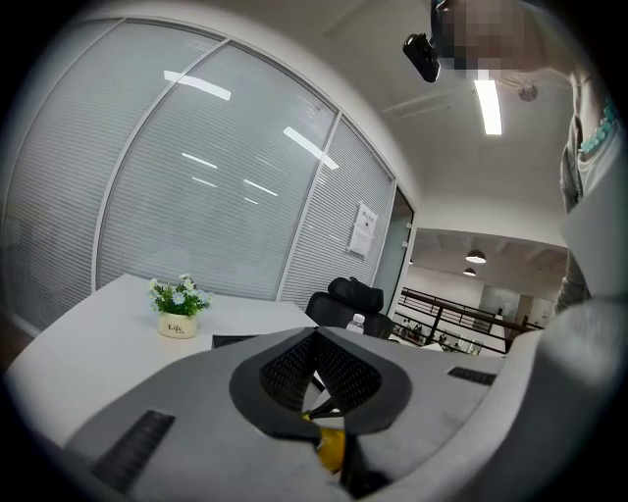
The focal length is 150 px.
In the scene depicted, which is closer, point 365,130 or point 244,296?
point 244,296

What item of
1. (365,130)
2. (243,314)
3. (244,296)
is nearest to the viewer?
(243,314)

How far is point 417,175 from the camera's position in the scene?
7.082ft

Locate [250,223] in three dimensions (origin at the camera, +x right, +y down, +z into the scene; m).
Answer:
(-0.373, -0.170, 0.811)

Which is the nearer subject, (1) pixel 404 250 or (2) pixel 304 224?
(2) pixel 304 224

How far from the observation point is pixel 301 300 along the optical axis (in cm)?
110.2

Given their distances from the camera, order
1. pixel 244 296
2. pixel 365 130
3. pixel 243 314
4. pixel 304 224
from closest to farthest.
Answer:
pixel 243 314
pixel 244 296
pixel 304 224
pixel 365 130

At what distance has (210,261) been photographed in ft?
2.325

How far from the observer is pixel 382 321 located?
0.790 metres

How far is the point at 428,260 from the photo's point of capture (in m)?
4.285

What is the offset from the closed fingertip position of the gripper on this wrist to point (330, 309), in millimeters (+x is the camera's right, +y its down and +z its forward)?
(88, 309, 790)

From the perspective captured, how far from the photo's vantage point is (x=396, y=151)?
1.674 meters

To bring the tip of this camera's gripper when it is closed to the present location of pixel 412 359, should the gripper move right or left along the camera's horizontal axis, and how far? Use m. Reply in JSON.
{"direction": "right", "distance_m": 0.037}

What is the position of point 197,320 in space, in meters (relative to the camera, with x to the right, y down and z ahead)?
(-0.439, 0.255, 0.441)

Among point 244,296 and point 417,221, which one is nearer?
point 244,296

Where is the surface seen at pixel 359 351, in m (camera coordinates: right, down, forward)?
(0.023, 0.052, 0.068)

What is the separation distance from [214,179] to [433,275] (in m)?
6.082

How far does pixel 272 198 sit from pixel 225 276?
53.8 cm

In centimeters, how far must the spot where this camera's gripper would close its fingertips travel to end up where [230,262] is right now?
82.3

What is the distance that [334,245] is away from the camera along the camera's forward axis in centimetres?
122.5

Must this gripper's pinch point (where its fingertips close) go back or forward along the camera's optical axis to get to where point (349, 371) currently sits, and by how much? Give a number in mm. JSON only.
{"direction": "back", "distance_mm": 44}

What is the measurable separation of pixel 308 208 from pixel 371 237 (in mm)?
822

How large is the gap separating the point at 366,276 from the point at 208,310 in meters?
1.472

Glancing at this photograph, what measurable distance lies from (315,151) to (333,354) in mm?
1214

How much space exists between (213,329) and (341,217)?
3.769 ft

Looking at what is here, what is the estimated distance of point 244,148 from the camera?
71.0 centimetres

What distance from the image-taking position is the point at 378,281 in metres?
2.432
